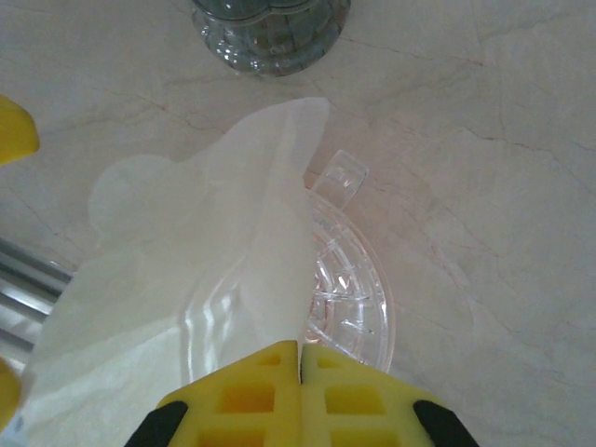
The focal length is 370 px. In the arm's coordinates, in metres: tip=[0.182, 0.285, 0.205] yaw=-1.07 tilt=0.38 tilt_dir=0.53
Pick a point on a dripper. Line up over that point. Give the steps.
Dripper: at (348, 289)
Spot straight below the gripper: (301, 250)
Gap right in the image ≈ 0.036 m
Gap up in the image ≈ -0.029 m
Image right, in the arm's axes = (cos(yaw), sin(yaw)) = (cos(-1.07), sin(-1.07)) = (0.480, -0.877)
Image up, in the arm's axes = (-sin(yaw), cos(yaw)) = (0.877, 0.480)
Move = gap right × image right + gap up × image up = 0.036 × (0.480, -0.877) + (-0.029) × (0.877, 0.480) = (-0.008, -0.045) m
New position = tip + move = (0.182, 0.285) + (-0.008, -0.045) = (0.174, 0.240) m
Length of the move = √((-0.008)² + (-0.045)²) = 0.046 m
Lined up before moving (within 0.02 m)? 0.046 ≥ 0.02, so no
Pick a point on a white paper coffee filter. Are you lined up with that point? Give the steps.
White paper coffee filter: at (215, 260)
Spot straight below the gripper: (301, 250)
Gap right in the image ≈ -0.057 m
Gap up in the image ≈ 0.000 m
Image right, in the arm's axes = (cos(yaw), sin(yaw)) = (cos(-1.07), sin(-1.07)) = (0.480, -0.877)
Image up, in the arm's axes = (-sin(yaw), cos(yaw)) = (0.877, 0.480)
Move = gap right × image right + gap up × image up = -0.057 × (0.480, -0.877) + 0.000 × (0.877, 0.480) = (-0.027, 0.050) m
New position = tip + move = (0.182, 0.285) + (-0.027, 0.050) = (0.155, 0.335) m
Length of the move = √((-0.027)² + 0.050²) = 0.057 m
Lined up (within 0.02 m)? 0.057 ≥ 0.02, so no
